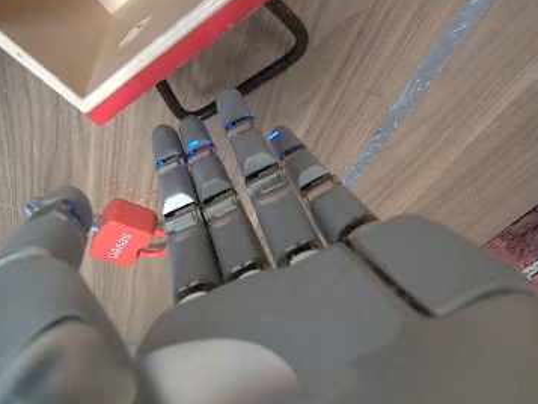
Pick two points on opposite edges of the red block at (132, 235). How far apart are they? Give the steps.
Real span ≈ 6.6 cm
Edges: (122, 266), (142, 207)
Span in pixels = √((142 − 122)² + (266 − 207)²) = 62 px
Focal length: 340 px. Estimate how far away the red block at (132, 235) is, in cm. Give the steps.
Distance from the camera = focal length × real span ÷ span in pixels = 340 × 6.6 ÷ 62 = 36.2 cm
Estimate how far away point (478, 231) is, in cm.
45.2
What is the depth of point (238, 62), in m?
0.263
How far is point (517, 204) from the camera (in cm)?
41.9
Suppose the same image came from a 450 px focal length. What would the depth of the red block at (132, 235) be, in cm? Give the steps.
Distance from the camera = focal length × real span ÷ span in pixels = 450 × 6.6 ÷ 62 = 47.9 cm
